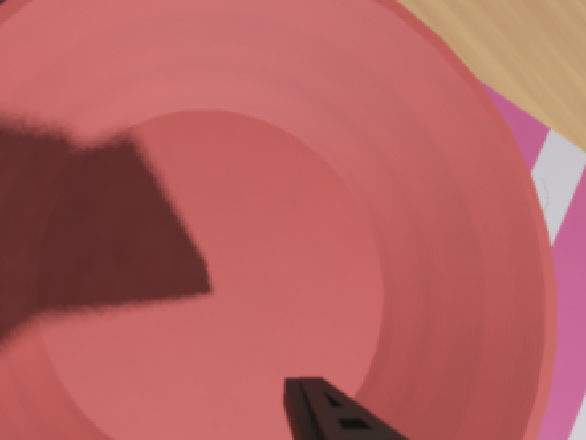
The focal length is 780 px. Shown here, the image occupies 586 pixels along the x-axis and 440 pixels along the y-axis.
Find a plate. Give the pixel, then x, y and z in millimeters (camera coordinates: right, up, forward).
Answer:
(193,268), at (-21, -11, 166)

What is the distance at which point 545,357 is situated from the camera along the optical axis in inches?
6.94

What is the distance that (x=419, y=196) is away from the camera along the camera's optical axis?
184 mm

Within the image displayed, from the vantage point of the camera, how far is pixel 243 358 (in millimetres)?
167

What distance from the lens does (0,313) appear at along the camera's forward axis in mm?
143

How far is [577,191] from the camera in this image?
0.708 ft

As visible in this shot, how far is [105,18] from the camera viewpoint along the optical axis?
15.4 centimetres

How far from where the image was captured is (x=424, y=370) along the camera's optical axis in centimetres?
17.8

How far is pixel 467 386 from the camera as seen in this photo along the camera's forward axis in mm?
176
